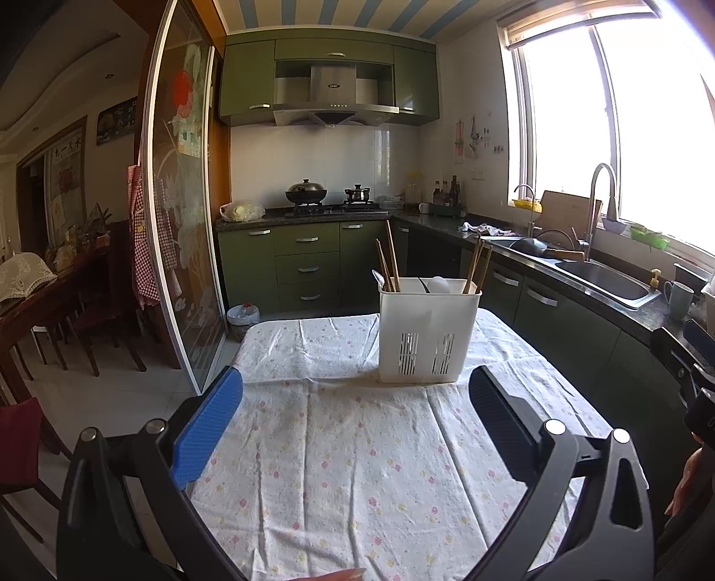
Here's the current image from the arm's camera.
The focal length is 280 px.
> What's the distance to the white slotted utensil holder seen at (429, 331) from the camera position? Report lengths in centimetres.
37.7
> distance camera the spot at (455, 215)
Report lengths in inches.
77.4
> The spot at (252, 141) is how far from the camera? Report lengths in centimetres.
201.4
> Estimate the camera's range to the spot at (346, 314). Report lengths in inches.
87.3
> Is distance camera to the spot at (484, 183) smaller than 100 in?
yes
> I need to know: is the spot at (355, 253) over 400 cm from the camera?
no
